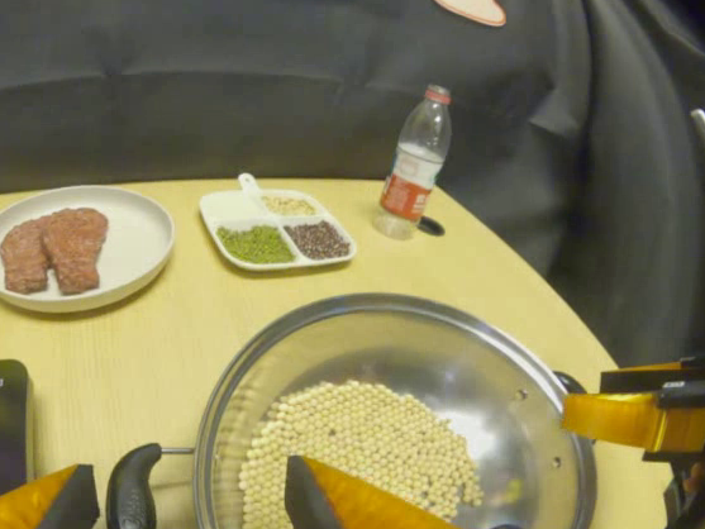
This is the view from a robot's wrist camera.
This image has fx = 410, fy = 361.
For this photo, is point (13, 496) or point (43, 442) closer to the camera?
That would be point (13, 496).

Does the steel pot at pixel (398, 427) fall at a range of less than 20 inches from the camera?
Yes.

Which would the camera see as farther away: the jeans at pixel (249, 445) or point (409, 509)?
I don't see the jeans anywhere in the frame.

